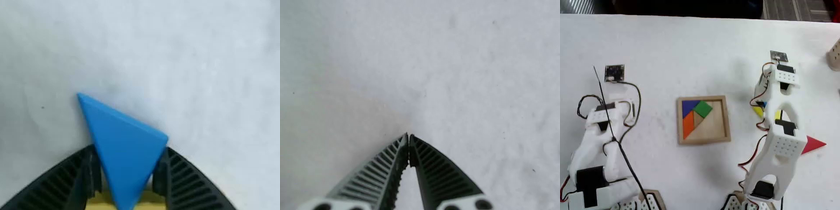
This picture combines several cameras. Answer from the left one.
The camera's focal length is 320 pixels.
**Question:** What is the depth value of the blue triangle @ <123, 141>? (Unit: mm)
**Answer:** about 113 millimeters

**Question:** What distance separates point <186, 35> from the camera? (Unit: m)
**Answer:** about 0.105 meters

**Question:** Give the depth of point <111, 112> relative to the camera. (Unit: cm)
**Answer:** about 11.1 centimeters

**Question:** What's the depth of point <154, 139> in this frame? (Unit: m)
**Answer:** about 0.114 meters

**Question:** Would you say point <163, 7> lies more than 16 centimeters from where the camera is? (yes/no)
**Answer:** no

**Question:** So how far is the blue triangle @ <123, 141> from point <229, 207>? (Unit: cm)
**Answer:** about 4.0 centimeters

